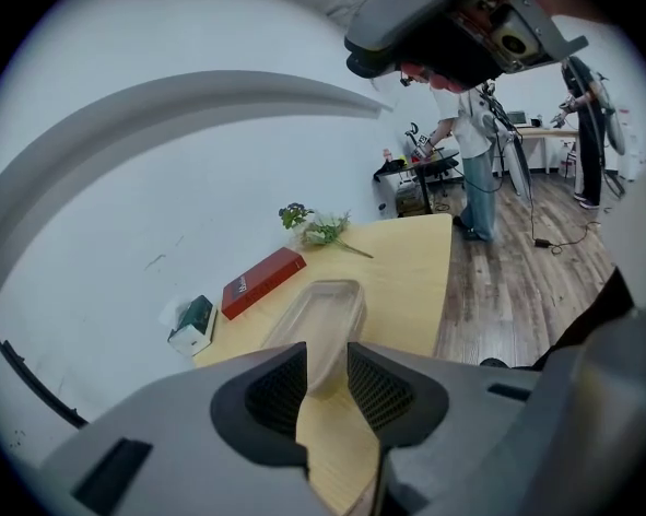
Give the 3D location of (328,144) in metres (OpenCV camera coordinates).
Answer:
(0.033, -0.740, 0.963)

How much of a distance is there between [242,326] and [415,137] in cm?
294.1

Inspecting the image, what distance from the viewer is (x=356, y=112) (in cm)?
130.8

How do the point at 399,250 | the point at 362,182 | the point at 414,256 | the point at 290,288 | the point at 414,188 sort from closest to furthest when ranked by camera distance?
the point at 414,256 → the point at 399,250 → the point at 290,288 → the point at 362,182 → the point at 414,188

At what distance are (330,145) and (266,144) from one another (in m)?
0.506

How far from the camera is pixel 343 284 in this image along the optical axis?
227 millimetres

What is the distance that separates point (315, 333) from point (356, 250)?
8.79 inches

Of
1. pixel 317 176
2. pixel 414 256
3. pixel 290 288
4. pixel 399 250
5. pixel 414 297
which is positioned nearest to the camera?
pixel 414 297

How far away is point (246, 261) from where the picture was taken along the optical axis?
58.2cm

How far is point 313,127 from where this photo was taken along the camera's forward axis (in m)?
0.866

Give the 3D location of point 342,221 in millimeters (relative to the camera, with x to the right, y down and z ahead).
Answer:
(61, -115, 508)

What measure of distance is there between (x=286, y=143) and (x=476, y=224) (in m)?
1.425

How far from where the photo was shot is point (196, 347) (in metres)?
0.293

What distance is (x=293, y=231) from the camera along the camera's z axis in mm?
563

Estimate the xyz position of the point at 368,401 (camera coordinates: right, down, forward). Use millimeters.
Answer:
(26, 82, 74)

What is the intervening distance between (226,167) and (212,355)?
611 millimetres

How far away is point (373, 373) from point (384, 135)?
8.172 ft

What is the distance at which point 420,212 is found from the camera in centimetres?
170.3

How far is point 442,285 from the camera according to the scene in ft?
0.648

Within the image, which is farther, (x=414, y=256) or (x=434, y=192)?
(x=434, y=192)

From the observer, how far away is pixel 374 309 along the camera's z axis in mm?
221

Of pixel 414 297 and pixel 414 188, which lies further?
pixel 414 188

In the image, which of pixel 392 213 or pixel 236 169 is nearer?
pixel 236 169
